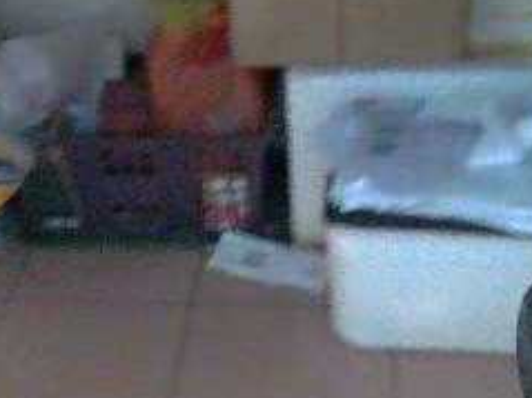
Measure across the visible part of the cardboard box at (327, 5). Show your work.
Real span ≈ 28.1 cm
Endpoints: (230, 5), (468, 5)
Span in the image = 468 − 230 = 238 px
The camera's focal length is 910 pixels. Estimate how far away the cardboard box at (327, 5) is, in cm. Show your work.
Depth = focal length × real span / span in the image = 910 × 28.1 / 238 = 107.4 cm
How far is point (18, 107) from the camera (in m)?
1.238
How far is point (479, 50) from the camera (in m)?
1.109
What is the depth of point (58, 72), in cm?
127.8
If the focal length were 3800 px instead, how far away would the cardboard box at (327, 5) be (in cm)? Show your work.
Depth = focal length × real span / span in the image = 3800 × 28.1 / 238 = 448.7 cm
